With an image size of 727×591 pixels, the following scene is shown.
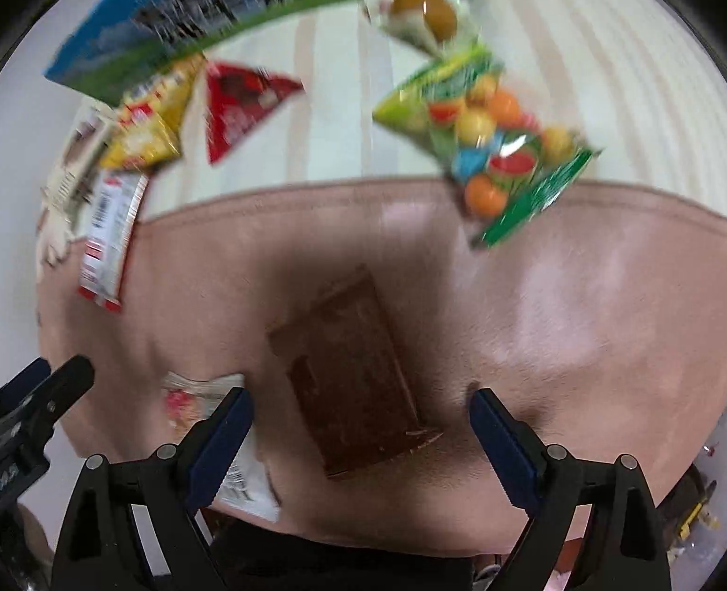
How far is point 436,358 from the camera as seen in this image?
0.142m

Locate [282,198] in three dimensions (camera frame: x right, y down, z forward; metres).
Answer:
(-0.044, -0.053, 0.147)

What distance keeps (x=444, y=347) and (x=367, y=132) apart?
118 mm

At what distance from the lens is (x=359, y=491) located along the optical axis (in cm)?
16.4

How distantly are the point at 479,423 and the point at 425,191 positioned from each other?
0.109 meters

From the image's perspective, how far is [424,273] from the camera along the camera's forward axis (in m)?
0.141

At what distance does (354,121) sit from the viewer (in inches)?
5.30

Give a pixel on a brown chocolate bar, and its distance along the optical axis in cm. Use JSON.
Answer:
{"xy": [353, 372], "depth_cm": 15.0}

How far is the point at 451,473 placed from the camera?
14.8 centimetres

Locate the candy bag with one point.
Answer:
[489,141]

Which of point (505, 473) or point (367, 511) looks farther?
point (367, 511)

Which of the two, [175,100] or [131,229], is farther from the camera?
[131,229]

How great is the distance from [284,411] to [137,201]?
20.5cm

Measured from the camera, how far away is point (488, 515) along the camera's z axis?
5.63 inches

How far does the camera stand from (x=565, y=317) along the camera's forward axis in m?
0.125

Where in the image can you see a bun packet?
(423, 15)

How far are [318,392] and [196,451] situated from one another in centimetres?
9.2

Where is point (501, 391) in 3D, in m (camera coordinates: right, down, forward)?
(0.075, 0.051, 0.137)

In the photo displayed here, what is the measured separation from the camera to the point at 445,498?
151 millimetres

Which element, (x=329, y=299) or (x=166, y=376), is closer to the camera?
(x=329, y=299)
